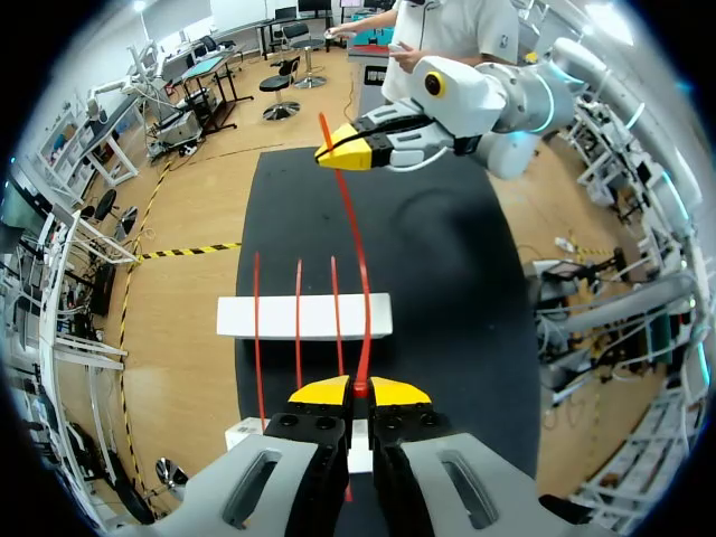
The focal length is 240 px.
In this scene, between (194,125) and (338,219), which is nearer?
(338,219)

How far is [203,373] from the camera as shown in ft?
3.430

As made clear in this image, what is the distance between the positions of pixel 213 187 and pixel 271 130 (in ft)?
2.405

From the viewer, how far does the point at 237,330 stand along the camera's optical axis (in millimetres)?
323

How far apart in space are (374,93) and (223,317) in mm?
1559

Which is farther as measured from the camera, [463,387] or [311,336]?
[463,387]

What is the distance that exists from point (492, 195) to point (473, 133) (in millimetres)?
492

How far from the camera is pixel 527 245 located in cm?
150.4

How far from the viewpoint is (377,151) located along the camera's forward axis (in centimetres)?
19.1

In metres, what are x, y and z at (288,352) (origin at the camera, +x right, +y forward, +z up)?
(-0.144, 0.422, -0.147)

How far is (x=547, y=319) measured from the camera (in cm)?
95.4

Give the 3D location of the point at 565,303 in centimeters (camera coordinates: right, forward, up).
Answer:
(126.2, 107.7, -17.0)

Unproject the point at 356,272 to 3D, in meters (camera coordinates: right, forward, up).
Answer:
(-0.015, 0.486, 0.008)

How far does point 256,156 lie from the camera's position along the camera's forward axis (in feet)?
5.167

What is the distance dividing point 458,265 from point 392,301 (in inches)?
6.99

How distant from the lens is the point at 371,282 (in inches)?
18.93

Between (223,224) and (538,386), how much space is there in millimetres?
1772

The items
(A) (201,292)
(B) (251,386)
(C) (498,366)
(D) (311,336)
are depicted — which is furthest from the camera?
(A) (201,292)

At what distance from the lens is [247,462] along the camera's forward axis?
0.143ft

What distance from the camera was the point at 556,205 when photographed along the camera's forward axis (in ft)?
5.634

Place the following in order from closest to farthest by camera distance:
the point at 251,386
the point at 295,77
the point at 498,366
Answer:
the point at 251,386
the point at 498,366
the point at 295,77

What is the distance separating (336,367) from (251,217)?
15.41 inches

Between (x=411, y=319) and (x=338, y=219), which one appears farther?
(x=338, y=219)
